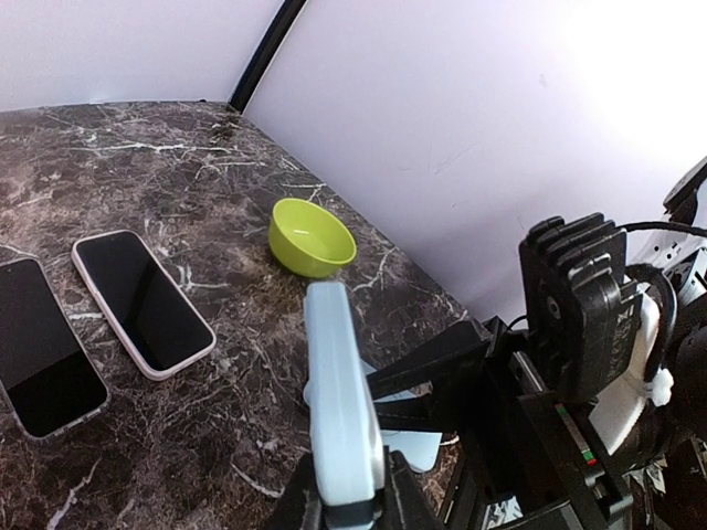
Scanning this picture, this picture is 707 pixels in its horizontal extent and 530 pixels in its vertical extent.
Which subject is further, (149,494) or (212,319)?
(212,319)

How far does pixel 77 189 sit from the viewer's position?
339 millimetres

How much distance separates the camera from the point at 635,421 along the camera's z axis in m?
0.124

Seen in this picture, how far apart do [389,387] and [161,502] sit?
0.583 feet

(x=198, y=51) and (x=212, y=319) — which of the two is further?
(x=198, y=51)

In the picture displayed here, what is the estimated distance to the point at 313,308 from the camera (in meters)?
0.106

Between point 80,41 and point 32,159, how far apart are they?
0.723 feet

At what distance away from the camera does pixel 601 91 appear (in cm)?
48.8

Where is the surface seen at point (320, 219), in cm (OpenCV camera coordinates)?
(-3.1, -6.2, 49.4)

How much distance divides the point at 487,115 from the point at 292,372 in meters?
0.534

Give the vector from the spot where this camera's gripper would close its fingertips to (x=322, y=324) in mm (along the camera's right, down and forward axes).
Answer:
(-8, -39, 7)

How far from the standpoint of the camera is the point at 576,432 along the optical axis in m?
0.117

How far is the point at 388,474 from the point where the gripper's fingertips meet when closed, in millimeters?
19

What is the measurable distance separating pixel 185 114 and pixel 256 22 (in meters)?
0.262

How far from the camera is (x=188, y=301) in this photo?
1.044ft

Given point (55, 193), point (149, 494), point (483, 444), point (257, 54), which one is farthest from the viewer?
point (257, 54)

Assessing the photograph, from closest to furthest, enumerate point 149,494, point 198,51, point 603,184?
point 149,494 → point 603,184 → point 198,51

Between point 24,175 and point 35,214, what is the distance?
69mm

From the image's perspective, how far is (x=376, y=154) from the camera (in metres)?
0.711

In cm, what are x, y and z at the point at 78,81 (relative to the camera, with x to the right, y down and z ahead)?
(-41.4, -28.9, 44.1)

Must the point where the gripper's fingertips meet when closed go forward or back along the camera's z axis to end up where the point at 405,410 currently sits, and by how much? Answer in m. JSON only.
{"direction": "forward", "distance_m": 0.090}

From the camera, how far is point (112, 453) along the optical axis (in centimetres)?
20.1

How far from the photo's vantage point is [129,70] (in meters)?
0.510

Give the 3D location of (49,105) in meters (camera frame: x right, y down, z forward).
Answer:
(-0.454, -0.248, 0.422)

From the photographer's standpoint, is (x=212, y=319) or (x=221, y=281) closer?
(x=212, y=319)

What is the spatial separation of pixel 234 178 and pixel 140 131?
0.540ft

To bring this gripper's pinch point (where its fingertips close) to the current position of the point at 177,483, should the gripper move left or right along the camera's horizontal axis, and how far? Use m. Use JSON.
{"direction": "left", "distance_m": 0.117}
